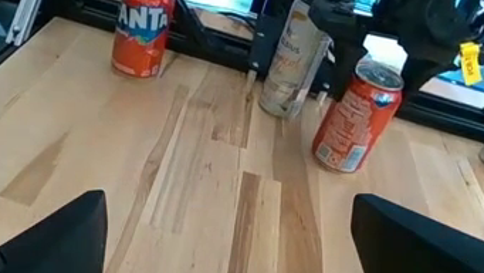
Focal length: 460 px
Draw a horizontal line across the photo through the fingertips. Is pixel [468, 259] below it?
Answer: Yes.
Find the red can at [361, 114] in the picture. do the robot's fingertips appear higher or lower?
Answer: The robot's fingertips are lower in the picture.
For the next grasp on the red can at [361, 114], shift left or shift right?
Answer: Confirmed: right.
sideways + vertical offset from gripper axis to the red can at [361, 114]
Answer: You'd move 6.5 inches to the right and 4.1 inches down.
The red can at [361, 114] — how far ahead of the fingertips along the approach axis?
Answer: 14.9 inches.
